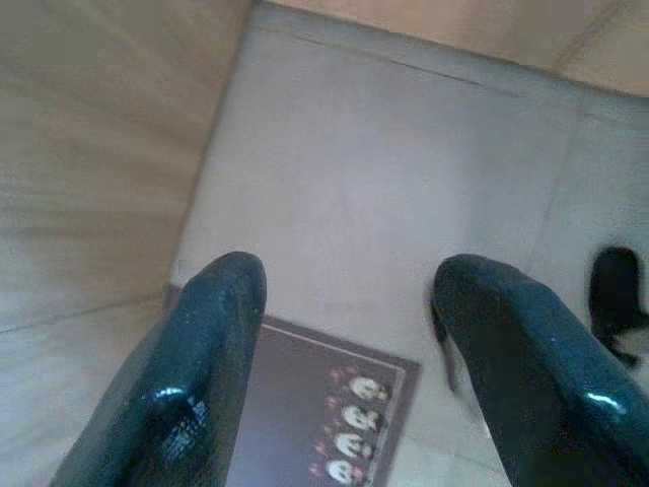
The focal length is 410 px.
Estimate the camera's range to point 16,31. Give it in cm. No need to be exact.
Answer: 31 cm
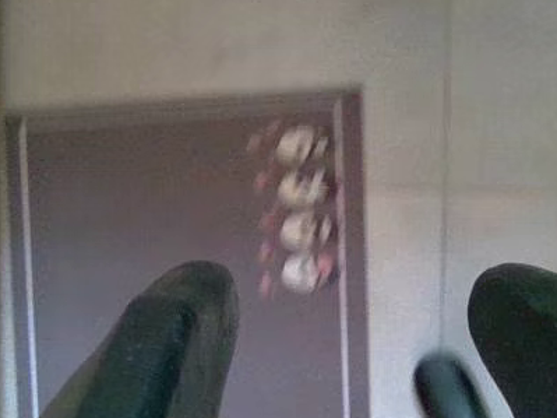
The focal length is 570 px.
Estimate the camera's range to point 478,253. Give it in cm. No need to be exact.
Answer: 63 cm
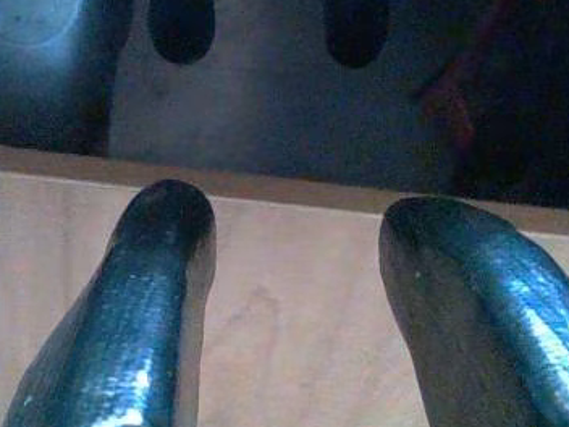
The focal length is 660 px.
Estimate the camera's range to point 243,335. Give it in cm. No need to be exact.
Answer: 23 cm
